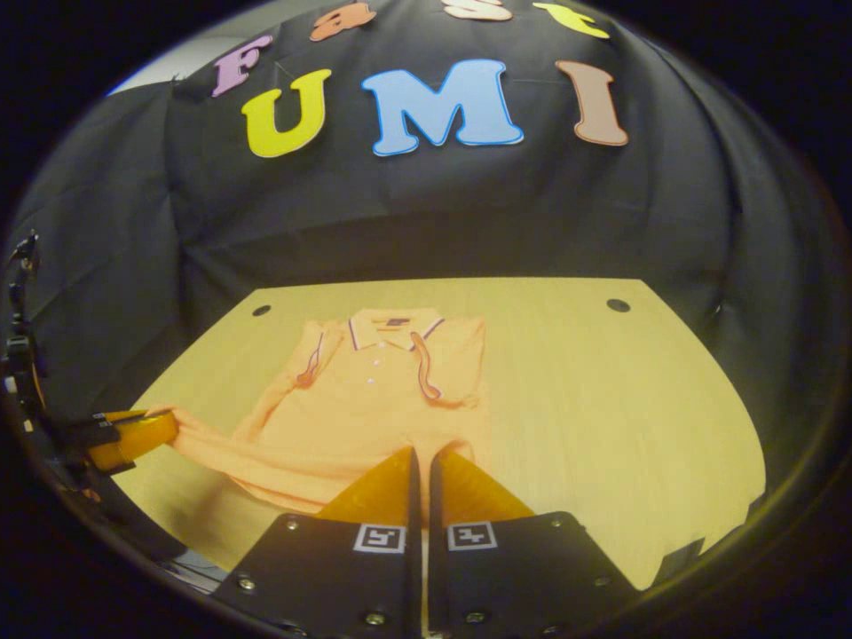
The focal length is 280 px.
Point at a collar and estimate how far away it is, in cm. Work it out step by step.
Pixel: (379, 325)
Edges: (350, 330), (434, 328)
Apparent span = sqrt((434 - 350)**2 + (330 - 328)**2) = 84 px
Actual span ~ 15.6 cm
Depth = focal length * actual span / apparent span = 280 * 15.6 / 84 = 52.0 cm
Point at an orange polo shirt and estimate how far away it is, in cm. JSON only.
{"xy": [379, 389], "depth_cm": 38.5}
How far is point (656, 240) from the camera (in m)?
0.51
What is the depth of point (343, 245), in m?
0.69
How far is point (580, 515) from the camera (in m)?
0.19
